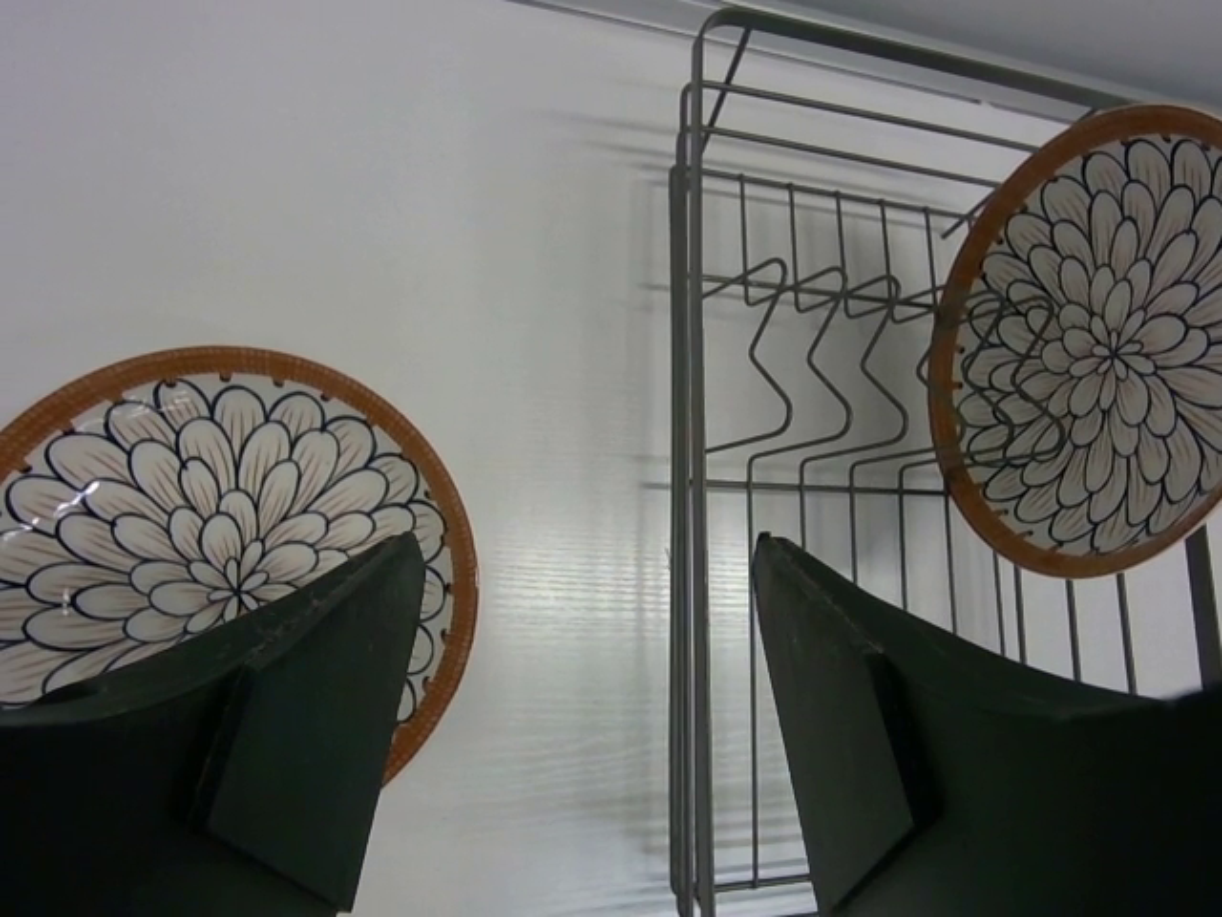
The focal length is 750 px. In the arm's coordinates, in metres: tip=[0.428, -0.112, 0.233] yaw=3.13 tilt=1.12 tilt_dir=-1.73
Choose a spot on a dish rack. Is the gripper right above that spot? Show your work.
Dish rack: at (825, 205)
Where the gripper would land: (476, 597)
Gap right in the image: about 0.201 m
Gap up in the image: about 0.233 m
Image right, in the arm's axes = (cos(yaw), sin(yaw)) = (cos(3.13), sin(3.13)) = (-1.000, 0.012)
Image up, in the arm's axes = (-sin(yaw), cos(yaw)) = (-0.012, -1.000)
Move = gap right * image right + gap up * image up = 0.201 * (-1.000, 0.012) + 0.233 * (-0.012, -1.000) = (-0.204, -0.231) m
Goal = tip + move = (0.428, -0.112) + (-0.204, -0.231) = (0.224, -0.343) m
Length of the move = sqrt((-0.204)^2 + (-0.231)^2) = 0.308 m
Lined up (within 0.02 m)? 0.308 >= 0.02, so no
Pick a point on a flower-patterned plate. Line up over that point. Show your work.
Flower-patterned plate: at (1075, 358)
Where the gripper would land: (476, 597)
Gap right in the image: about 0.258 m
Gap up in the image: about 0.104 m
Image right, in the arm's axes = (cos(yaw), sin(yaw)) = (cos(3.13), sin(3.13)) = (-1.000, 0.012)
Image up, in the arm's axes = (-sin(yaw), cos(yaw)) = (-0.012, -1.000)
Move = gap right * image right + gap up * image up = 0.258 * (-1.000, 0.012) + 0.104 * (-0.012, -1.000) = (-0.259, -0.101) m
Goal = tip + move = (0.428, -0.112) + (-0.259, -0.101) = (0.169, -0.213) m
Length of the move = sqrt((-0.259)^2 + (-0.101)^2) = 0.278 m
Lined up already (within 0.02 m)? 0.278 >= 0.02, so no
